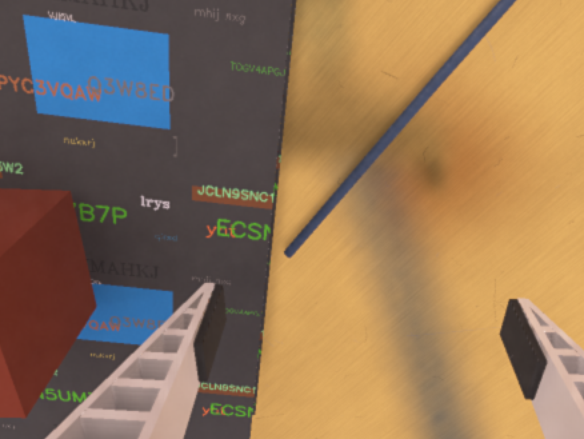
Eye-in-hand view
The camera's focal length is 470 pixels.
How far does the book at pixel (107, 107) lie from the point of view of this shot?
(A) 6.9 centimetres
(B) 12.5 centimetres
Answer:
(B)
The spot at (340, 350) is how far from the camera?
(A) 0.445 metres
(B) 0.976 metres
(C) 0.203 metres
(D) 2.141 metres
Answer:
(C)
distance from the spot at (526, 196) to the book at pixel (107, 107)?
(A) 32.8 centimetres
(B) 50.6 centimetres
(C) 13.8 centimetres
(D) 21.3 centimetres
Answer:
(C)
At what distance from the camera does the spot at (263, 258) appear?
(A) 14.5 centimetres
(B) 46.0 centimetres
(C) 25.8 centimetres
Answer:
(A)
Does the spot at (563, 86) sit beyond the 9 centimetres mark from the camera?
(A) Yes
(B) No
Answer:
(A)
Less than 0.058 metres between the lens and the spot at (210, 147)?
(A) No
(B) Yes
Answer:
(A)
